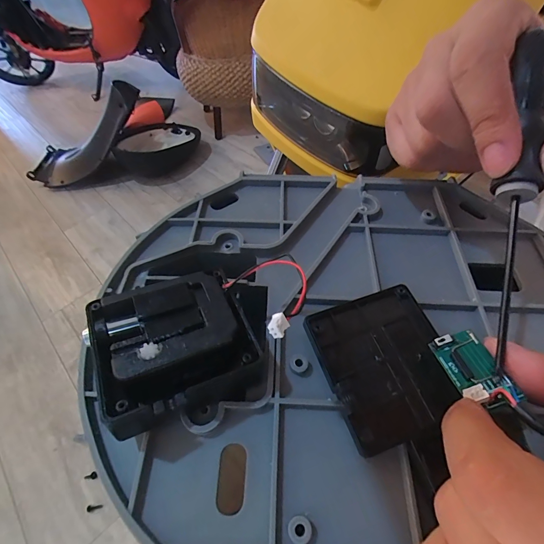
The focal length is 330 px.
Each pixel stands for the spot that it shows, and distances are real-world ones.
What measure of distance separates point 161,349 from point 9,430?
0.94 meters

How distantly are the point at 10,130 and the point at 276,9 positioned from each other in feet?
6.47

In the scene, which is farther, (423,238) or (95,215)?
(95,215)

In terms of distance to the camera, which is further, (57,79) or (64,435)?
(57,79)

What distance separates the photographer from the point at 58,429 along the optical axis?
0.78 metres

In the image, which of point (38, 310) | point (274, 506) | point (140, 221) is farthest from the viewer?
point (140, 221)

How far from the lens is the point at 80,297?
1.03 meters

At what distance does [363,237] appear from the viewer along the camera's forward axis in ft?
0.63

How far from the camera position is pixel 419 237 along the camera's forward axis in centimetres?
19.3

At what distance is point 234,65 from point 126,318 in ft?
4.63

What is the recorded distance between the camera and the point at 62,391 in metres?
0.84

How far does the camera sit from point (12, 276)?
1103 millimetres

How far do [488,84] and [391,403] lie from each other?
5.15 inches

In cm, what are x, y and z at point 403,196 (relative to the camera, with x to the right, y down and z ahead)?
(8.6, -4.9, 21.3)

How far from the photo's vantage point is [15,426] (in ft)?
2.58

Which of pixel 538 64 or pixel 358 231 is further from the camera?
pixel 358 231

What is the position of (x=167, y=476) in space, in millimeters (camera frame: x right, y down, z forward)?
(-40, 78, 124)

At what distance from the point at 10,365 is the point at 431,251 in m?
1.11

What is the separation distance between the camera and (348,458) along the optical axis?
0.13 m

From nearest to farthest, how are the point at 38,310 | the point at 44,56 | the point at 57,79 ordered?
the point at 38,310 < the point at 44,56 < the point at 57,79

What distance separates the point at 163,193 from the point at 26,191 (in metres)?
0.59

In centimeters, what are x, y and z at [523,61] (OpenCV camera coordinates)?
(10.3, -8.6, 13.4)

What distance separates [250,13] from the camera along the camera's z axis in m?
1.26
